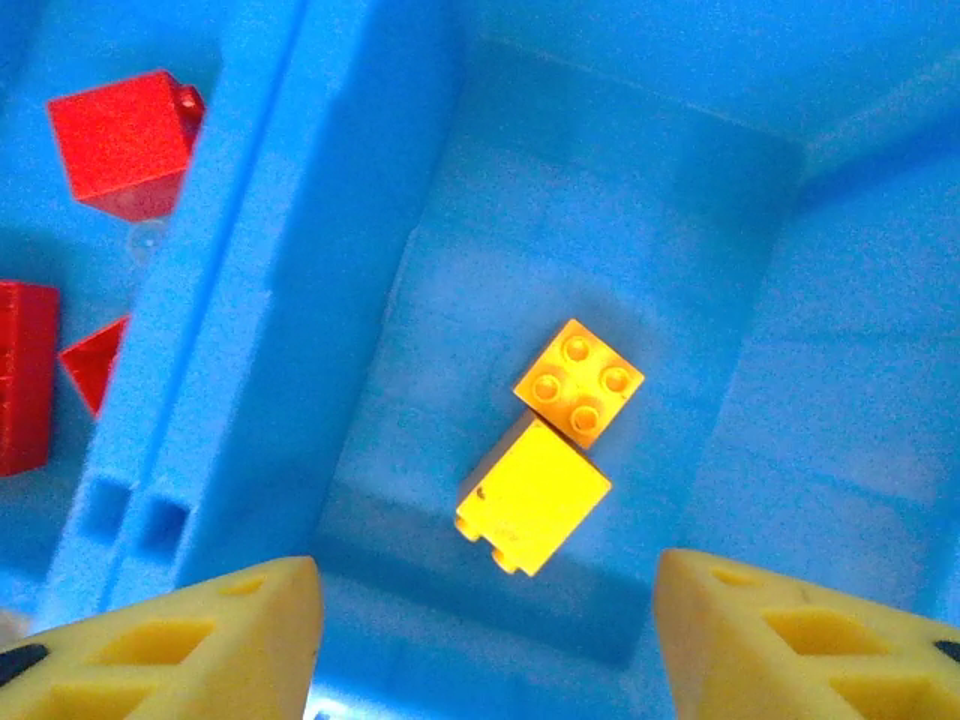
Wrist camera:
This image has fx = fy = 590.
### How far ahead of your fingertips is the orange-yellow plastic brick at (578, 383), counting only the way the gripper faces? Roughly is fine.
About 10 cm along the axis.

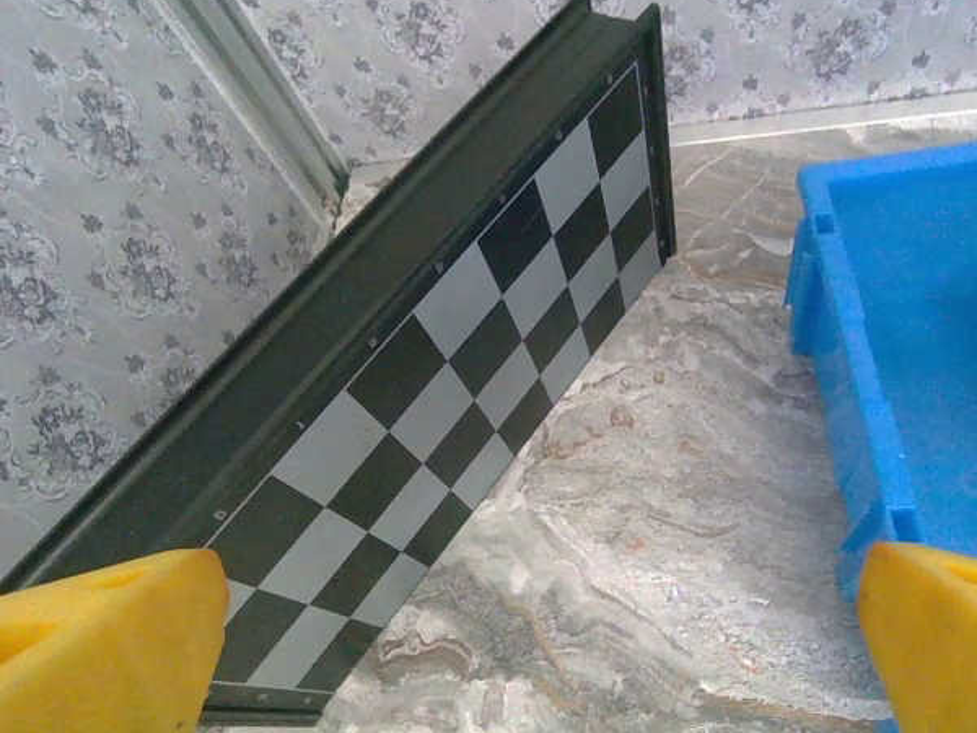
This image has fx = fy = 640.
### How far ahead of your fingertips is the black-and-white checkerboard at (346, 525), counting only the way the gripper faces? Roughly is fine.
About 15 cm along the axis.

